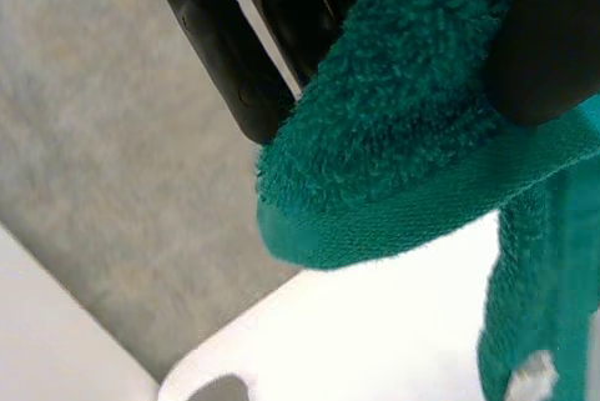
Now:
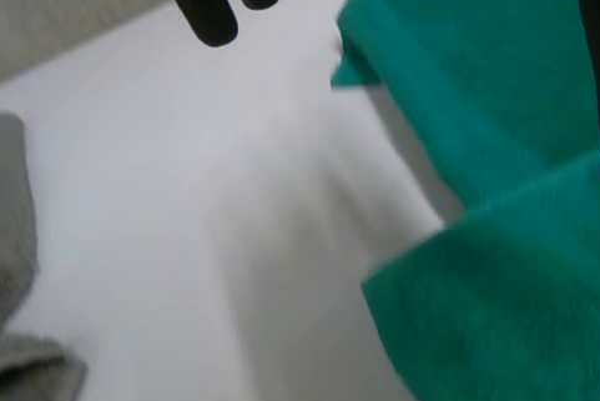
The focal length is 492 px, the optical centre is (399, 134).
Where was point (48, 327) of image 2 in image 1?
out of view
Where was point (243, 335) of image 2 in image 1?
out of view
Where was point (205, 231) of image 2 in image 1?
out of view
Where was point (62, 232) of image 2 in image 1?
out of view
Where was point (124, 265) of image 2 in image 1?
out of view
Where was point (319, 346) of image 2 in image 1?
out of view
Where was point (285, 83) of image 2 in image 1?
[472, 354]
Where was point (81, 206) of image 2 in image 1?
out of view
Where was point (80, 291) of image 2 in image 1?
out of view
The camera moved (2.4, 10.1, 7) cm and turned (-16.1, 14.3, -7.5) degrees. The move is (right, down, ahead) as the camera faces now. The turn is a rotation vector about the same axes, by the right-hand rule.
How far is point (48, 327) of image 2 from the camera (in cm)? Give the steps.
Match in image 1: out of view, so can't triangulate
Estimated depth: about 25.2 cm
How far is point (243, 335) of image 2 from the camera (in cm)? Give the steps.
Match in image 1: out of view, so can't triangulate
Estimated depth: about 21.8 cm
